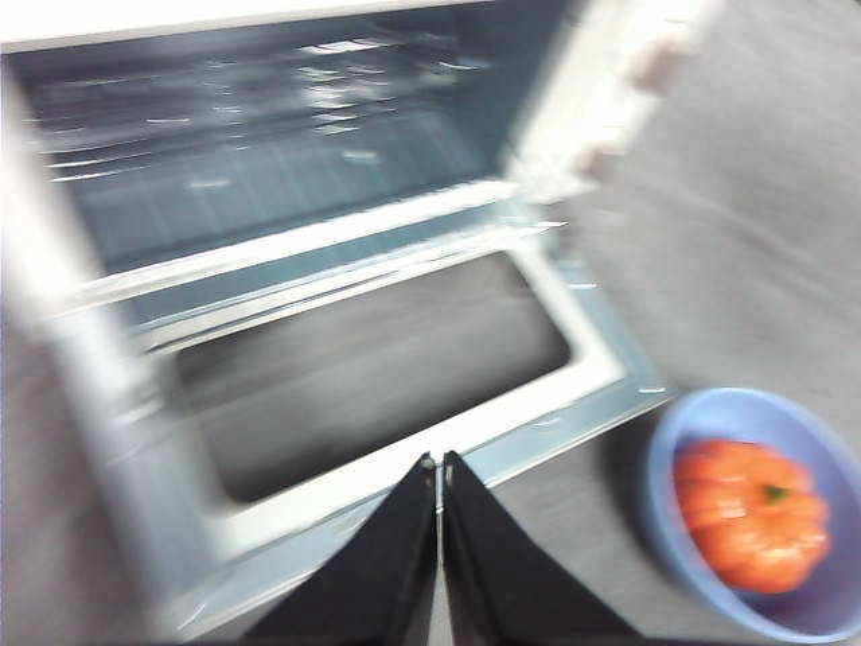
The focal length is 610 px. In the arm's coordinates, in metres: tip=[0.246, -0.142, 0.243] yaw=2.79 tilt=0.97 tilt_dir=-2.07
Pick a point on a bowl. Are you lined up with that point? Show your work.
Bowl: pixel (661, 485)
Going straight down, the gripper lands at: (348, 631)
Gap right in the picture ≈ 0.160 m
Gap up in the picture ≈ 0.069 m
Picture right, in the arm's axes = (cos(yaw), sin(yaw)) = (cos(2.79), sin(2.79)) = (-0.939, 0.344)
Picture up, in the arm's axes = (-sin(yaw), cos(yaw)) = (-0.344, -0.939)
Move = gap right × picture right + gap up × picture up = 0.160 × (-0.939, 0.344) + 0.069 × (-0.344, -0.939) = (-0.174, -0.010) m
New position = tip + move = (0.246, -0.142) + (-0.174, -0.010) = (0.072, -0.152) m
Distance to move = √((-0.174)² + (-0.010)²) = 0.174 m
Lined up (within 0.02 m)? 0.174 ≥ 0.02, so no
